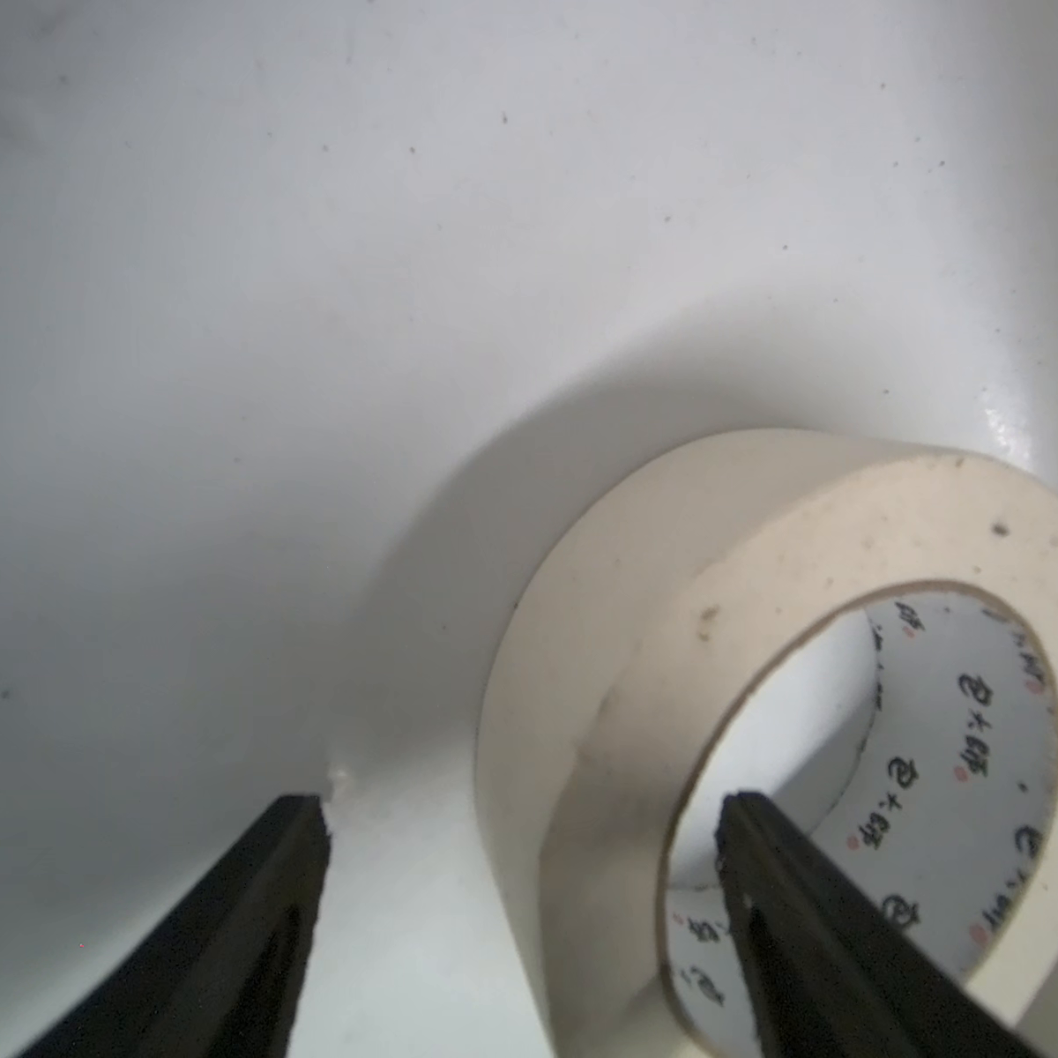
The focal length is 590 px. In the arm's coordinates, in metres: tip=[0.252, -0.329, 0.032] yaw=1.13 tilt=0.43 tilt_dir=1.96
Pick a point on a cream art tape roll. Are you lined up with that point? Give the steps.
Cream art tape roll: at (714, 644)
Going straight down, the gripper lands at: (522, 831)
Offset right in the image ≈ 0.019 m
Offset up in the image ≈ 0.035 m
Image right, in the arm's axes = (cos(yaw), sin(yaw)) = (cos(1.13), sin(1.13)) = (0.427, 0.904)
Image up, in the arm's axes = (-sin(yaw), cos(yaw)) = (-0.904, 0.427)
Move = offset right * image right + offset up * image up = 0.019 * (0.427, 0.904) + 0.035 * (-0.904, 0.427) = (-0.024, 0.032) m
Goal = tip + move = (0.252, -0.329) + (-0.024, 0.032) = (0.228, -0.297) m
Distance to move = sqrt((-0.024)^2 + 0.032^2) = 0.040 m
Lined up (within 0.02 m)? 0.040 >= 0.02, so no
